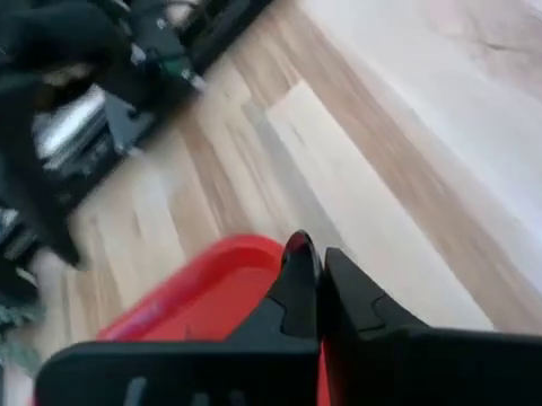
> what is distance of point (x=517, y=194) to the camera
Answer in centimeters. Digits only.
20
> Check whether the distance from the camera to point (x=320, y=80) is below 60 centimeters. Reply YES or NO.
YES
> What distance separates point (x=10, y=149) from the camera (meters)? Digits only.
0.15
